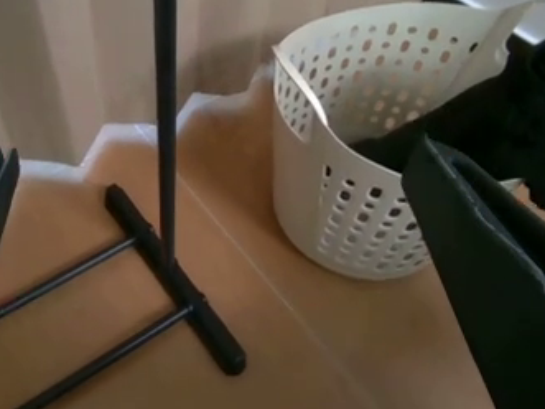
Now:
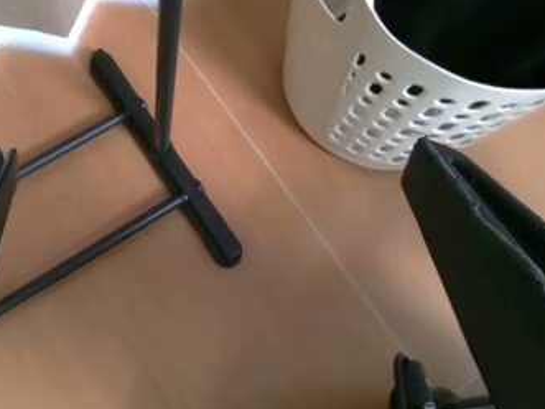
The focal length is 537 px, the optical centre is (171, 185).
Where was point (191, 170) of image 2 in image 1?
[195, 283]
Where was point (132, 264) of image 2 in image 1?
[142, 374]
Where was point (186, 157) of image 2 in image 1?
[190, 272]
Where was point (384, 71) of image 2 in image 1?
[348, 179]
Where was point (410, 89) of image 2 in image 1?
[372, 192]
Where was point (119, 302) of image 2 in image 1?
out of view
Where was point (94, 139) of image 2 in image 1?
[108, 259]
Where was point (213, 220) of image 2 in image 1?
[217, 328]
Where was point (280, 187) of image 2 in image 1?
[279, 299]
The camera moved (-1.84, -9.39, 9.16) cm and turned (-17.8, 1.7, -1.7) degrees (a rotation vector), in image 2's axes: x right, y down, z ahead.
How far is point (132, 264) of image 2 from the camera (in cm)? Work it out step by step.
Match in image 1: (142, 374)
Lens distortion: small
Without the rotation = (142, 374) rotated by (17.8, -1.7, 1.7) degrees = (125, 199)
Disparity in y = 199 − 264 = -65 px
Pixels from centre = 199 − 185 = 14 px
Depth = (focal length × move down − pixels from centre × move ahead) ÷ disparity = (537 × (-9.39) − 14 × 9.16) ÷ (-65) = (-5042.43 − 128.24) ÷ (-65) = -5170.67 ÷ (-65) = 79.5 cm
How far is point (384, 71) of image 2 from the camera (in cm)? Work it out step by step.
Match in image 1: (348, 179)
Lens distortion: small
Without the rotation = (348, 179) rotated by (17.8, -1.7, 1.7) degrees = (342, 12)
Disparity in y = 12 − 71 = -59 px
Pixels from centre = 12 − 185 = -173 px
Depth = (focal length × move down − pixels from centre × move ahead) ÷ disparity = (537 × (-9.39) − (-173) × 9.16) ÷ (-59) = (-5042.43 − (-1584.68)) ÷ (-59) = -3457.75 ÷ (-59) = 58.6 cm
